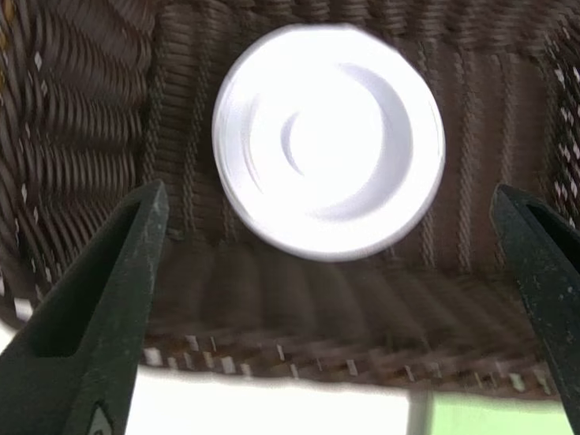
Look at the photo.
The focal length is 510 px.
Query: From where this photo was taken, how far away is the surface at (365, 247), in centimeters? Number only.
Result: 25.1
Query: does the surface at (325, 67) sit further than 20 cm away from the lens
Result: Yes.
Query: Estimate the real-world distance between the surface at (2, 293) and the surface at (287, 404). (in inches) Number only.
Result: 6.3
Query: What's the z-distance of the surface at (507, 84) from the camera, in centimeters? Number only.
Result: 29.1
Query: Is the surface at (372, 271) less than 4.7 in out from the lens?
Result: No.
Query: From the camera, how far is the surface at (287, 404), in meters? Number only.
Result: 0.273
